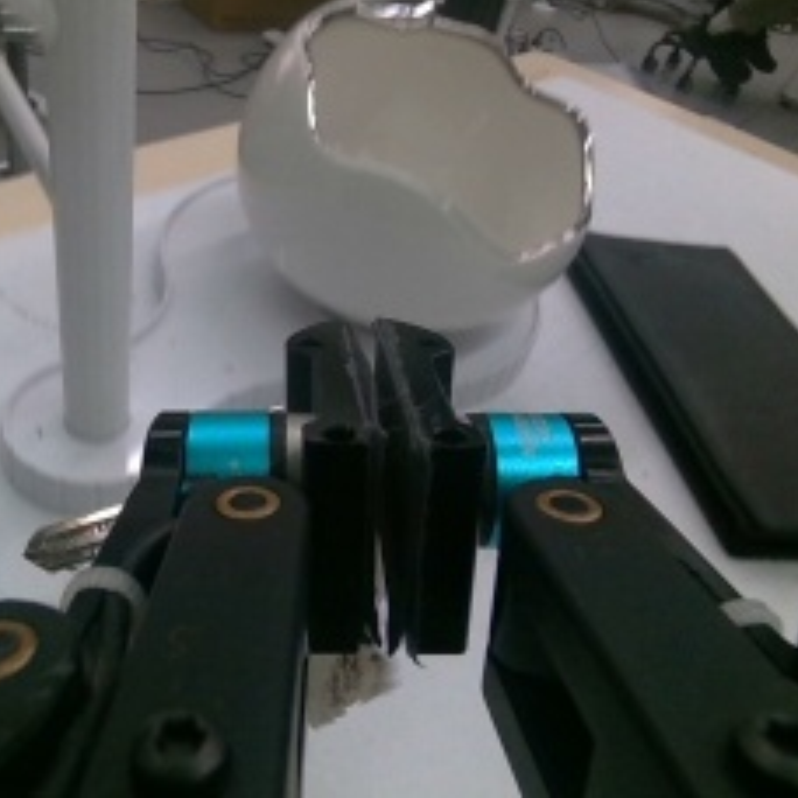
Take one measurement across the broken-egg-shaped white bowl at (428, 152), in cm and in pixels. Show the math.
True size ≈ 12.5 cm
Opposite edges: (258, 83), (570, 264)
Size in the image = √((570 − 258)² + (264 − 83)²) = 361 px
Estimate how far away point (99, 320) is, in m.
0.208
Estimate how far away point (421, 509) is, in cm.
8.4
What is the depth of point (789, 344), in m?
0.334
